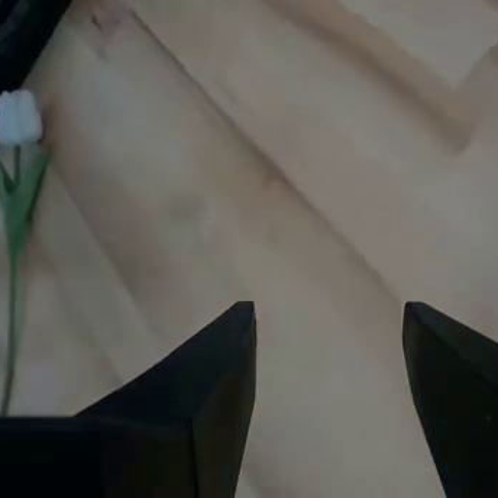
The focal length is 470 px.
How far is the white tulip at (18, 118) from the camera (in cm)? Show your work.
True size ≈ 4.4 cm
Endpoints: (18, 90), (18, 145)
Size in pixels = 145 - 90 = 55 px
Depth = focal length * true size / size in pixels = 470 * 4.4 / 55 = 37.6 cm
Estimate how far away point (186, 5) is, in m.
0.327
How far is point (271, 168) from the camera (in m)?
0.282
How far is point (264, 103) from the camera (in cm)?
28.8
